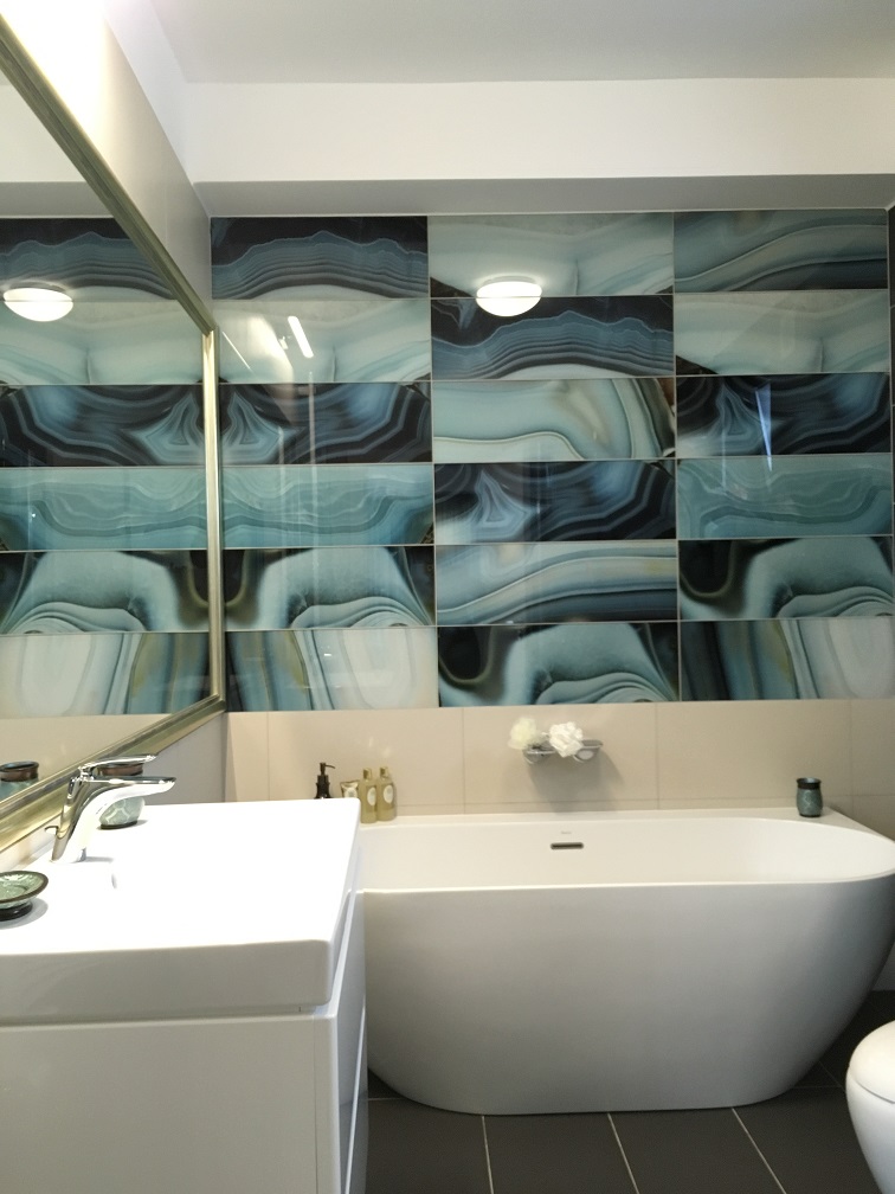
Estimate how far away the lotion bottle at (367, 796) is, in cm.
300.1
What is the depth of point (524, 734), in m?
2.98
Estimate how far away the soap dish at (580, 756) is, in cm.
303.5
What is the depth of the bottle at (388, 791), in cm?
302.8
